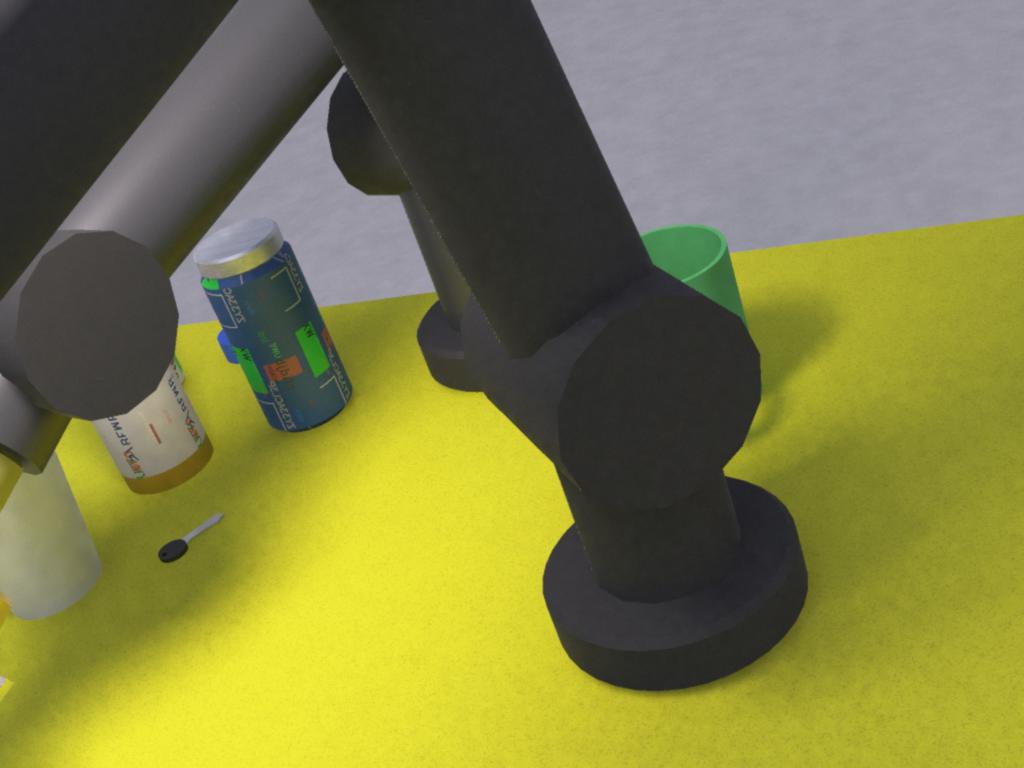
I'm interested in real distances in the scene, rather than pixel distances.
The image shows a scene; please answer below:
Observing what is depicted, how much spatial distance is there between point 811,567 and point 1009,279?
0.283 meters

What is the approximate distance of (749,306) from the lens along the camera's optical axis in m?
0.934

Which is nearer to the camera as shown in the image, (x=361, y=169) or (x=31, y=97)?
(x=31, y=97)

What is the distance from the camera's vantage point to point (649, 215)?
2.561 meters

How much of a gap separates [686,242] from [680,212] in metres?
1.722

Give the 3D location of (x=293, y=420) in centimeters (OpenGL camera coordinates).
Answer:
(-15.6, -2.6, -96.6)

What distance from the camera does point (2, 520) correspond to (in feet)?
2.717

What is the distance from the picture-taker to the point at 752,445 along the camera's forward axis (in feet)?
2.625

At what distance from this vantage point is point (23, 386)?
0.637 m

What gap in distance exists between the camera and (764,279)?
37.73 inches

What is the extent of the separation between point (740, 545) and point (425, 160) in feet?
0.866

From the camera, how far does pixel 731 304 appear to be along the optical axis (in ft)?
2.620

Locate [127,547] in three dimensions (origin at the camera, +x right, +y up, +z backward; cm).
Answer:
(-26.0, -11.1, -91.8)

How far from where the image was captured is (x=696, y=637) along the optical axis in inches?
24.96

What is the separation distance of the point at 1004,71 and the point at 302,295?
6.801 feet

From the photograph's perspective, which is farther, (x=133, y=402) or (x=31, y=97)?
(x=133, y=402)

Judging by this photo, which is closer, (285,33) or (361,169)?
(285,33)

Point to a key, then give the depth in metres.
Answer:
(182, 544), 0.894 metres
